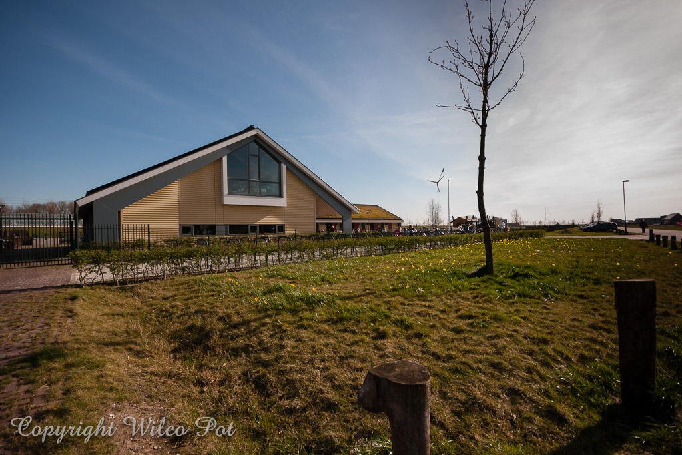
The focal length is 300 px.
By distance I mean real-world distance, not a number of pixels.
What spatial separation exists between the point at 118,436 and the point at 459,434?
3.13 meters

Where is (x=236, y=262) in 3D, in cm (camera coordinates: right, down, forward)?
(-376, 124, 1077)

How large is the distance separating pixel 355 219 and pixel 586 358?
41.0 m

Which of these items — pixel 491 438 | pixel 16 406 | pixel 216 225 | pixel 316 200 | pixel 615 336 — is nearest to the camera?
pixel 491 438

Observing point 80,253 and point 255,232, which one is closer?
point 80,253

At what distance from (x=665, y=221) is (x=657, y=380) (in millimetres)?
104824

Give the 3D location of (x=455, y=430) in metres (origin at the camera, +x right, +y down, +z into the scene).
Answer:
(1.02, 1.79, 2.66)

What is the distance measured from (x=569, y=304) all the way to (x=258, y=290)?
607 cm

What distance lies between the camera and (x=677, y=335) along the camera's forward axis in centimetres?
400

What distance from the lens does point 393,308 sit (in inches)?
208

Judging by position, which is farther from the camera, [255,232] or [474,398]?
[255,232]

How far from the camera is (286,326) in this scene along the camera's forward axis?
474 centimetres

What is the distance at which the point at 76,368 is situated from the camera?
12.5ft

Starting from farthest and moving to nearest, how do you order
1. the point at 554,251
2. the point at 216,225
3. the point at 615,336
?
the point at 216,225, the point at 554,251, the point at 615,336

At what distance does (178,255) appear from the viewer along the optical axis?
372 inches

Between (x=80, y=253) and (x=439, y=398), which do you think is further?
(x=80, y=253)

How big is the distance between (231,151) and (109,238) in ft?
30.0

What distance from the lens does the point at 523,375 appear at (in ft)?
10.8

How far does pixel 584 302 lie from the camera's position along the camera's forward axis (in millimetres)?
5520

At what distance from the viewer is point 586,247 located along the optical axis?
1366 cm

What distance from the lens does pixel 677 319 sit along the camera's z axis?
15.3 ft

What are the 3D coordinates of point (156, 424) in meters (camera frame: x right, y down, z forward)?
(-1.87, 2.00, 3.05)

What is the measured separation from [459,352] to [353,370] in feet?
4.53
